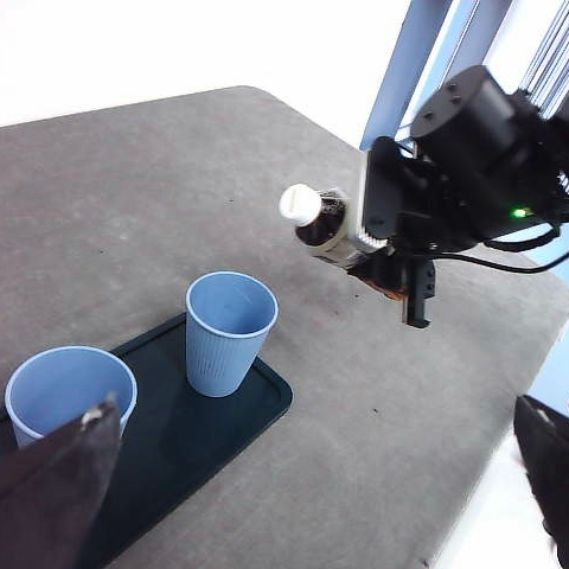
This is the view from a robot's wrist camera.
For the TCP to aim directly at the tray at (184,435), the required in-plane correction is 126 mm left and 237 mm down.
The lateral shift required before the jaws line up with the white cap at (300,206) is 14 mm left.
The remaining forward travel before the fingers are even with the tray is 318 mm.
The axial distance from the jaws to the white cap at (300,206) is 264 mm.
